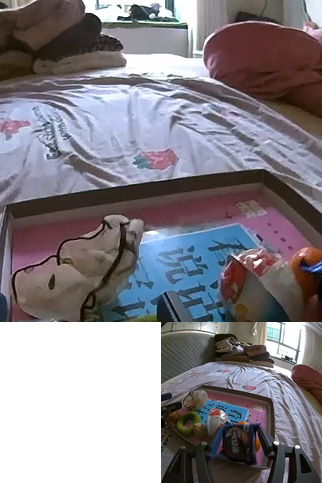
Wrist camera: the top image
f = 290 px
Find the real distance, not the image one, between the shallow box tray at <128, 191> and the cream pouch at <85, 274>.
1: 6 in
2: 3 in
1
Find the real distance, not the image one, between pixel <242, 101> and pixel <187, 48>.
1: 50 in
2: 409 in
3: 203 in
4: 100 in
4
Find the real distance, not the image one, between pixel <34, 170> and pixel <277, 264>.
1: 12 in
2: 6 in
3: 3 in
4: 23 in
1
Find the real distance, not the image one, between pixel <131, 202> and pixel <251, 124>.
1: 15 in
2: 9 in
1
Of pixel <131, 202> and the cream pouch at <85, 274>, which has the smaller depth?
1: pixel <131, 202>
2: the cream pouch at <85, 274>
2
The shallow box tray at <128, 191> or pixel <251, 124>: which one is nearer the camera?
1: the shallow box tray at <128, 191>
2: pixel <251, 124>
1
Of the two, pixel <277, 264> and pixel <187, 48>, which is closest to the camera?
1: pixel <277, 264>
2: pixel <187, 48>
1
